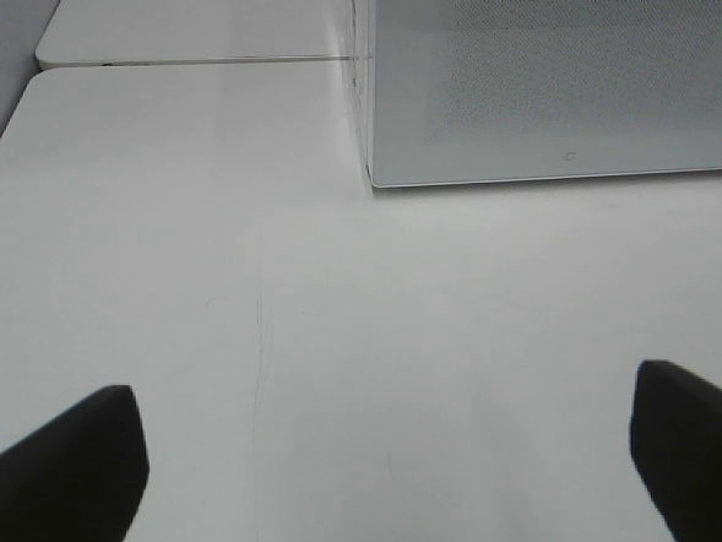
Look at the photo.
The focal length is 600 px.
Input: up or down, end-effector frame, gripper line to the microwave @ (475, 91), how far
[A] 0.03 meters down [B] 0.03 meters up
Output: [B] 0.03 meters up
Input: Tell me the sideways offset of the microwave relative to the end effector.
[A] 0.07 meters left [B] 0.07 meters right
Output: [B] 0.07 meters right
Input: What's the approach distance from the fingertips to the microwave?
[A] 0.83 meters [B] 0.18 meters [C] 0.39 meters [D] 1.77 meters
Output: [C] 0.39 meters
